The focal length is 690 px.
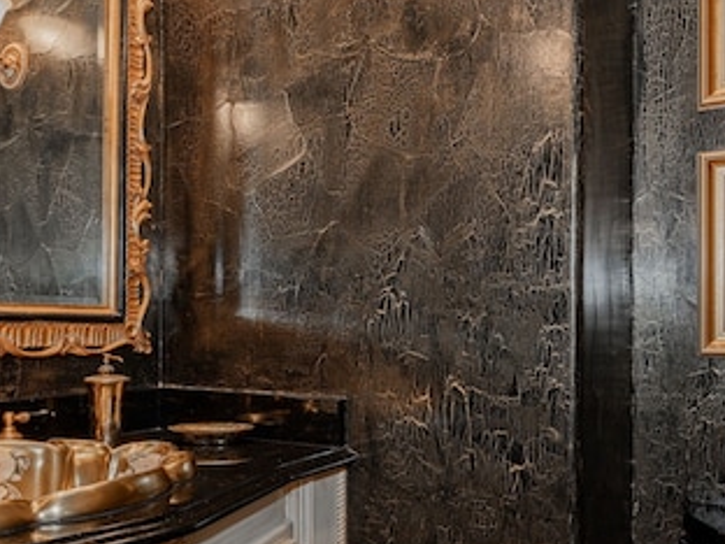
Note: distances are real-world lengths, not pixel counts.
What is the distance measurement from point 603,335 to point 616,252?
21 centimetres

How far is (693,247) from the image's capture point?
1.56 metres

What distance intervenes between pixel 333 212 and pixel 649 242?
0.75m

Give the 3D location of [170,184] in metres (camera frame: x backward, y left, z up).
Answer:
(-1.75, 0.47, 0.21)

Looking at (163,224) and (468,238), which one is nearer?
(468,238)

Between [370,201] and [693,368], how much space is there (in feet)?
2.72

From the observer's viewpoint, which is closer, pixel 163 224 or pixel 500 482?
pixel 500 482

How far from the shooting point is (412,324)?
1389mm

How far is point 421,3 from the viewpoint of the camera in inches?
56.5

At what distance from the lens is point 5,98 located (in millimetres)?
1458

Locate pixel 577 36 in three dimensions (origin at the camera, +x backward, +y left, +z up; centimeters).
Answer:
(-127, -39, 42)

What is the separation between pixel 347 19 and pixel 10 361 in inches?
39.3

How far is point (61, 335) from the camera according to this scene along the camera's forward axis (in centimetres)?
149

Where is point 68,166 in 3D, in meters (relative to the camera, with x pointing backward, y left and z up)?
(-1.58, 0.65, 0.23)

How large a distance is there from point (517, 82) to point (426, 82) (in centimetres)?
19

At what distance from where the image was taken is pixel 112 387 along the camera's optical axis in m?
1.38

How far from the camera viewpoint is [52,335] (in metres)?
1.47

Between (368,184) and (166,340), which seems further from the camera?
(166,340)

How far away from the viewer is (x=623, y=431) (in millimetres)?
1529

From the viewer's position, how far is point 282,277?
1.56 meters

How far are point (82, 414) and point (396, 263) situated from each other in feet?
2.49
